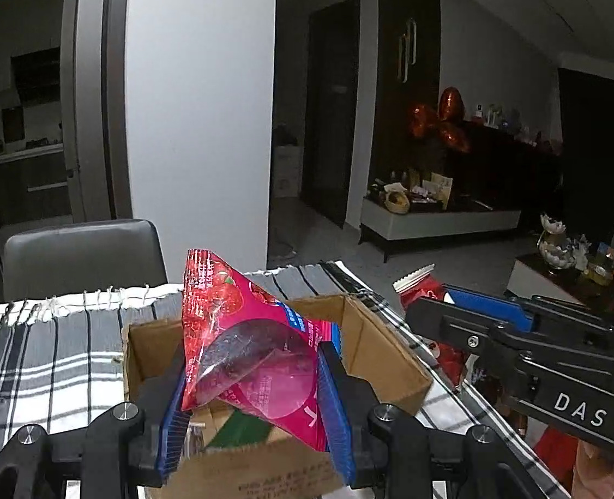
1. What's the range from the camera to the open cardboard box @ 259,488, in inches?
8.3 inches.
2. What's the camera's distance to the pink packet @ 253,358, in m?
0.097 metres.
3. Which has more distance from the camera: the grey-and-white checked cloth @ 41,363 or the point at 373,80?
The point at 373,80.
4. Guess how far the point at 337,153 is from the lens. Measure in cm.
298.6 centimetres.
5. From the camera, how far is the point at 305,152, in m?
3.516 metres.
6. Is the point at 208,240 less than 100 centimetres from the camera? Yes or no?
No.
